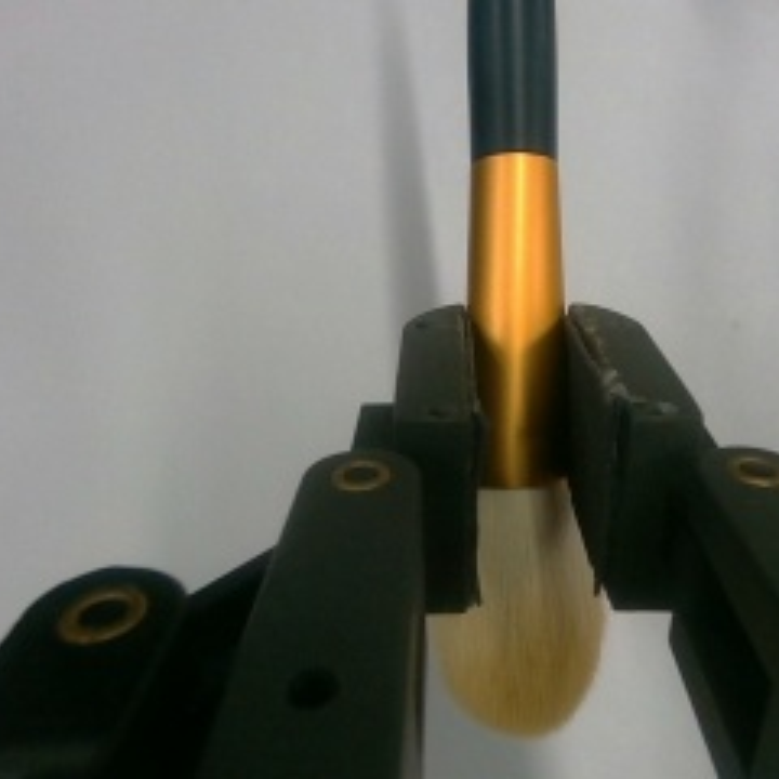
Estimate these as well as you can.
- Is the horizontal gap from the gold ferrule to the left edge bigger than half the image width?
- yes
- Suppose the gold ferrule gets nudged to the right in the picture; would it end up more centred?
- no
